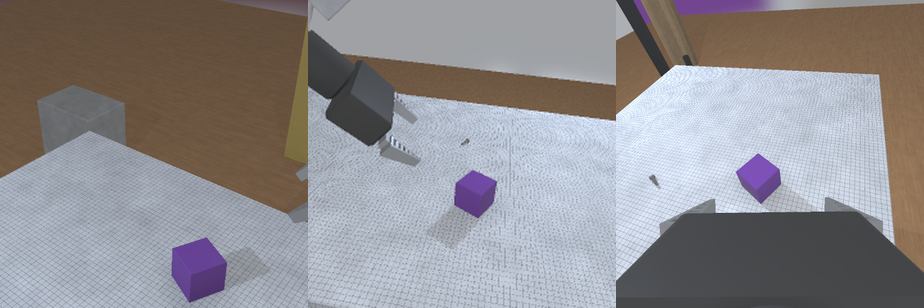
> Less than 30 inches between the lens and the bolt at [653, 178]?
Yes.
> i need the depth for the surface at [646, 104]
22.6 inches.
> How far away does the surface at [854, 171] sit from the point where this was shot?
14.0 inches.
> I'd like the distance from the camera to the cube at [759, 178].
12.0 inches.
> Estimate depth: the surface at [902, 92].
71.6 inches.
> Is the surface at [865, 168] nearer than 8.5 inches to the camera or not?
No.
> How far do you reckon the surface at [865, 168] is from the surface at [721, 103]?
16.0 inches.
